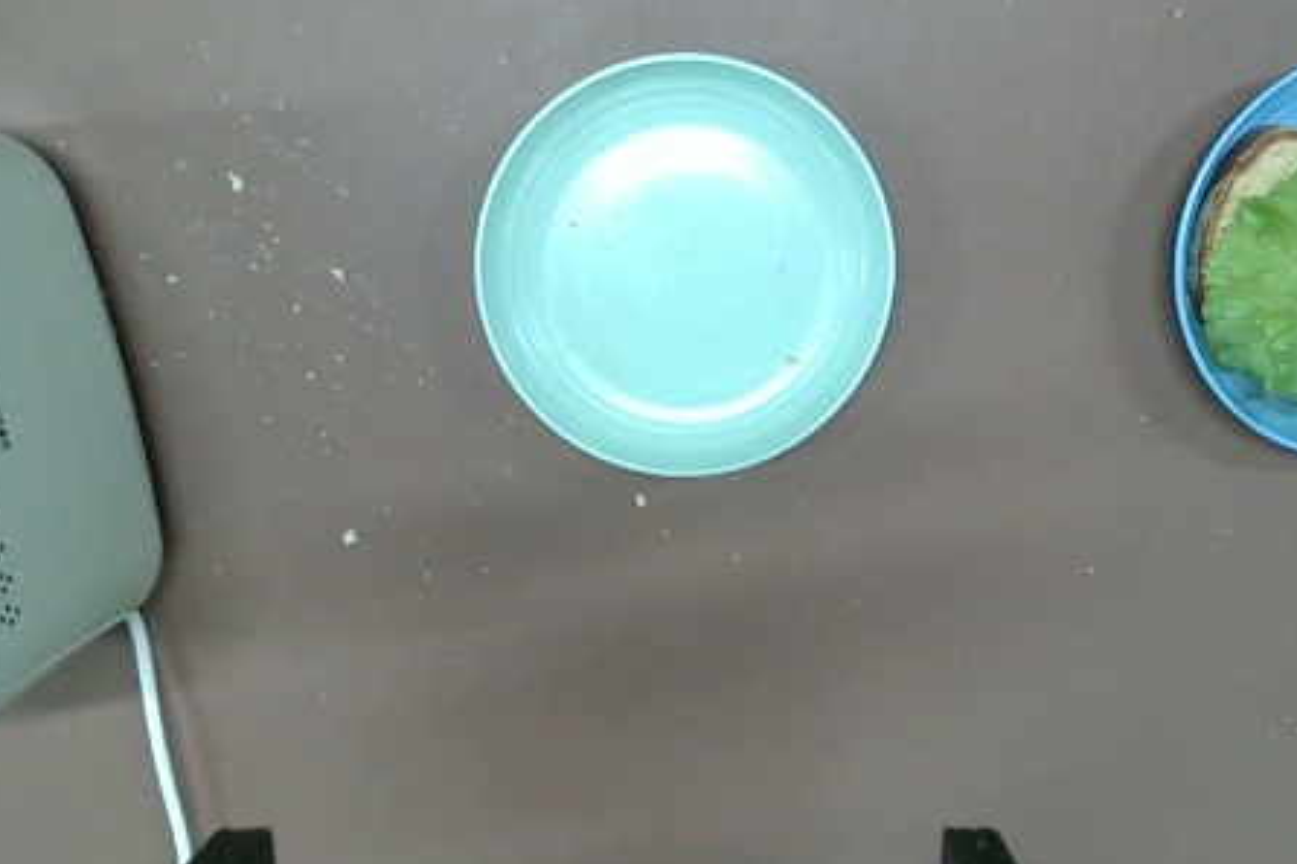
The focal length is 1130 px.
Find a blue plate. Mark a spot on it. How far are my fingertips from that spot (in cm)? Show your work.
Where the fingertips would meet: pixel (613, 851), depth ~ 16.4 cm
Blue plate: pixel (684, 245), depth ~ 54.6 cm
Ahead = object depth - fingertip depth = 54.6 - 16.4 = 38.2 cm
Right of the fingertips ~ 1.1 cm
Down from the fingertips ~ -14.9 cm
Total distance = sqrt(ahead**2 + right**2 + down**2) = sqrt(38.2**2 + 1.1**2 + (-14.9)**2) = 41.0 cm
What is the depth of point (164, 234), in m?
0.55
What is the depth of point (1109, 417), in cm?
56.8
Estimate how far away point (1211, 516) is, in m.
0.58
